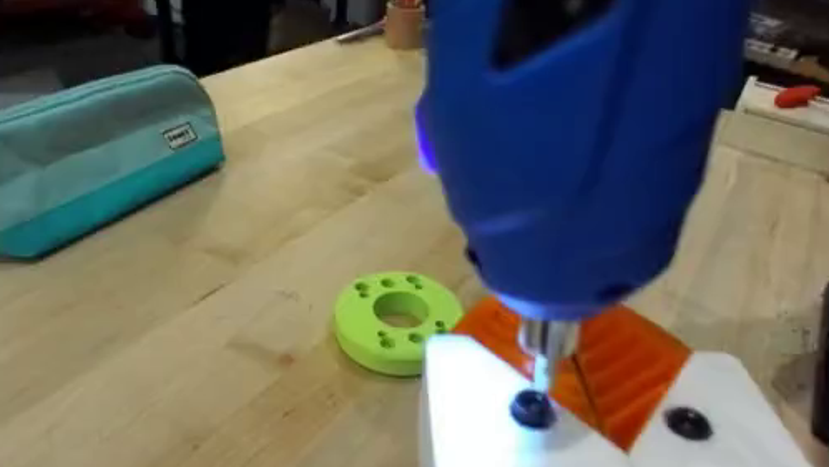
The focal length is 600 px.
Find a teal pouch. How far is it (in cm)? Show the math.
Location: (80, 153)
Edges: (39, 98), (102, 225)
Size in pixels = √((102 - 39)² + (225 - 98)²) = 142 px
Physical size ≈ 9.6 cm
Distance = focal length × physical size / size in pixels = 600 × 9.6 / 142 = 40.6 cm
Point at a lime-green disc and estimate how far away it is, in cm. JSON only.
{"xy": [397, 321], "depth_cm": 41.3}
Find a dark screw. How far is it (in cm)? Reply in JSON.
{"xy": [530, 408], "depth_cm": 9.4}
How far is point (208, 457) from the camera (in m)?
0.318
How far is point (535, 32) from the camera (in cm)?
7.0
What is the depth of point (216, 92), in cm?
68.5
